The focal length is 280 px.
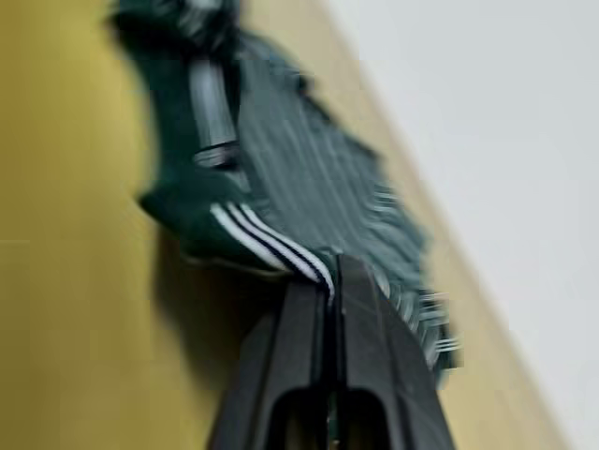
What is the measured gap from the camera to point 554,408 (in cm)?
50.0

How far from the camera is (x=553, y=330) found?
1.659 feet

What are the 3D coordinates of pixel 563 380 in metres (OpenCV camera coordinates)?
(0.465, 0.248, 0.496)

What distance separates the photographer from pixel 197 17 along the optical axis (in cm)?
19.6

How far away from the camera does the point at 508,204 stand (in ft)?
1.80

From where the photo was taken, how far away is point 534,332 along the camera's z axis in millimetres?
519

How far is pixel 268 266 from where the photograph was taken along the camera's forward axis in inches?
3.00

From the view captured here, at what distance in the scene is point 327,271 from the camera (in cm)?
7.3

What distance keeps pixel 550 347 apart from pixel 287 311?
2.148 ft

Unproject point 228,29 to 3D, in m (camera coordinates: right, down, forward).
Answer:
(-0.059, -0.170, 0.229)

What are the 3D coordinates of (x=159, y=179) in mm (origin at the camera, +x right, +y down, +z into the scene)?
(-72, -31, 144)

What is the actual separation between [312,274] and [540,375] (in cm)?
65.8

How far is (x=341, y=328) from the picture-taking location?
6.2 cm

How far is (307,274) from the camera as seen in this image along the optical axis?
0.237ft
